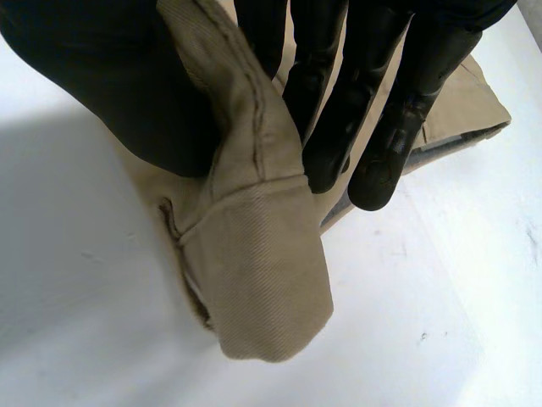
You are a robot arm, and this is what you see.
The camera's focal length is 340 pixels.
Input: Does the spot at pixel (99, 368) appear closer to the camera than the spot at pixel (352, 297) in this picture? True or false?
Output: True.
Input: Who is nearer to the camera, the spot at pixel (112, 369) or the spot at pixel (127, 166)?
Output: The closer one is the spot at pixel (112, 369).
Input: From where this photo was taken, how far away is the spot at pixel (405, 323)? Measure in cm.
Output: The depth is 20.2 cm.
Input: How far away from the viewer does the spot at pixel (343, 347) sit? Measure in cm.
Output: Close to 17.4 cm.
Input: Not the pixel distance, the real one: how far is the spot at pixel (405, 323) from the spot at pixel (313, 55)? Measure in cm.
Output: About 16.5 cm.
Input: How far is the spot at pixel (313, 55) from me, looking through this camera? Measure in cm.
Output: It's 12.2 cm away.
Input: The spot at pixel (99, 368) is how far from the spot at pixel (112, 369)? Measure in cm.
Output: About 0.4 cm, straight-line.
